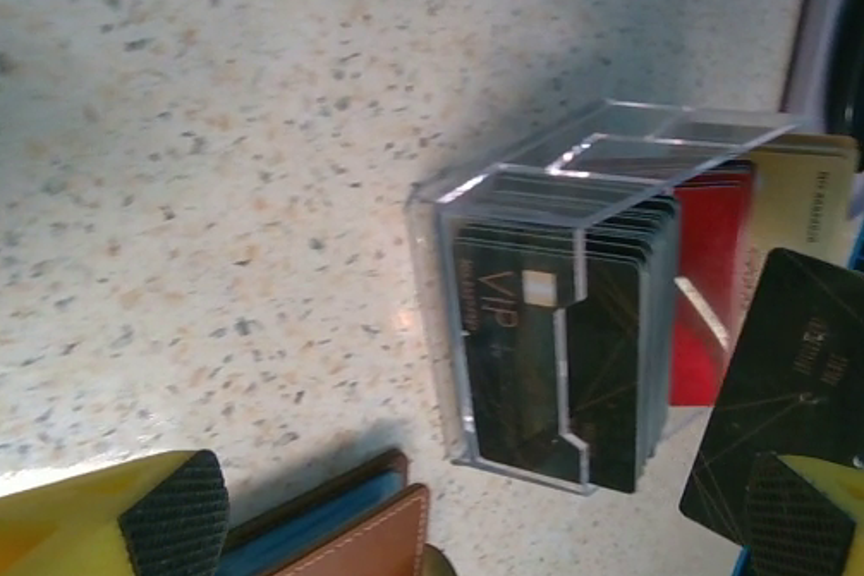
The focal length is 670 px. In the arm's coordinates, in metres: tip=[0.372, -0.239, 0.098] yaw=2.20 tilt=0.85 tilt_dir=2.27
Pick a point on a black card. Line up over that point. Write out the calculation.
Black card: at (854, 380)
Going straight down, the gripper lands at: (193, 293)
Gap right in the picture ~ 0.096 m
Gap up in the picture ~ -0.021 m
Picture right, in the arm's axes = (cos(yaw), sin(yaw)) = (cos(2.20), sin(2.20)) = (-0.589, 0.808)
Picture up, in the arm's axes = (-sin(yaw), cos(yaw)) = (-0.808, -0.589)
Move = gap right * picture right + gap up * picture up = 0.096 * (-0.589, 0.808) + (-0.021) * (-0.808, -0.589) = (-0.040, 0.090) m
New position = tip + move = (0.372, -0.239) + (-0.040, 0.090) = (0.332, -0.149) m
Distance to move = sqrt((-0.040)**2 + 0.090**2) = 0.098 m
Lined up before the move (within 0.02 m)? 0.098 >= 0.02, so no
